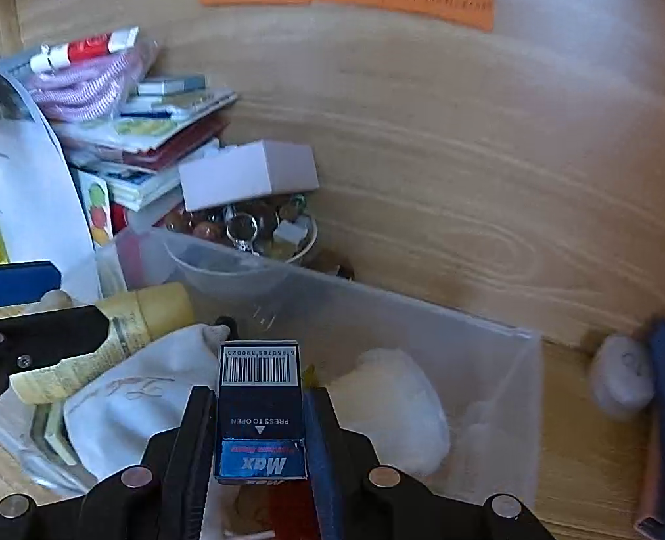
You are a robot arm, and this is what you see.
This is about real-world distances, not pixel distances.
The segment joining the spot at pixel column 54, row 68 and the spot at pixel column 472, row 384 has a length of 14 in.
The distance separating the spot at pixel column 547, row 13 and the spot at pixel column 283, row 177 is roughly 8 in.
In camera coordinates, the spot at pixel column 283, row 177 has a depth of 10 in.
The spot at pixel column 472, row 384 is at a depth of 8 in.
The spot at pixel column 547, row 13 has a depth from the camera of 7 in.
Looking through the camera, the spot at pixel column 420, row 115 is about 10 in away.
